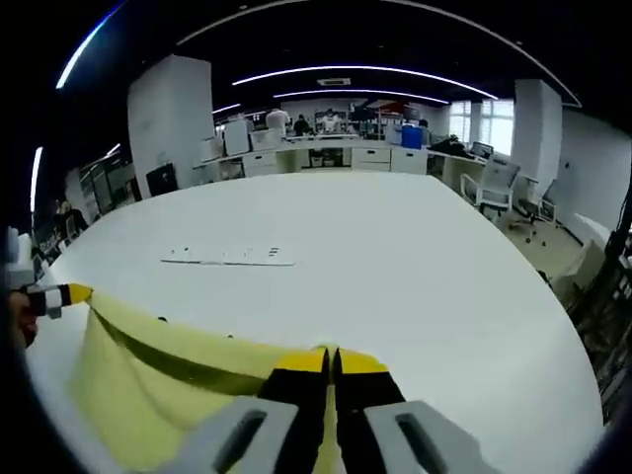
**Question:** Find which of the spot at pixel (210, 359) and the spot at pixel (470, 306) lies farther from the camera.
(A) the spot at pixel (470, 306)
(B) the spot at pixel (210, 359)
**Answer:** (A) the spot at pixel (470, 306)

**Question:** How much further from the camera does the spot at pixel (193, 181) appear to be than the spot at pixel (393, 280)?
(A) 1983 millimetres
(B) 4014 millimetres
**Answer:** (A) 1983 millimetres

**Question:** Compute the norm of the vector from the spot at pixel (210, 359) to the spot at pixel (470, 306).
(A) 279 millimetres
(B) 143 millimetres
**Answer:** (A) 279 millimetres

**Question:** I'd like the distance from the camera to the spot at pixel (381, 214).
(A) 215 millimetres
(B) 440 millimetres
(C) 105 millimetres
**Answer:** (B) 440 millimetres

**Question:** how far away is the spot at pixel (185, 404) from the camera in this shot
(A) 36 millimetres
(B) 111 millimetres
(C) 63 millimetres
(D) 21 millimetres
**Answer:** (B) 111 millimetres

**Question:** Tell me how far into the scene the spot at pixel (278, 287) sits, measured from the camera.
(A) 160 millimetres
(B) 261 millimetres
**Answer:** (B) 261 millimetres

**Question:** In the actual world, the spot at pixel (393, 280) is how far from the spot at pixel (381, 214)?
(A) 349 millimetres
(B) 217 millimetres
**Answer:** (B) 217 millimetres

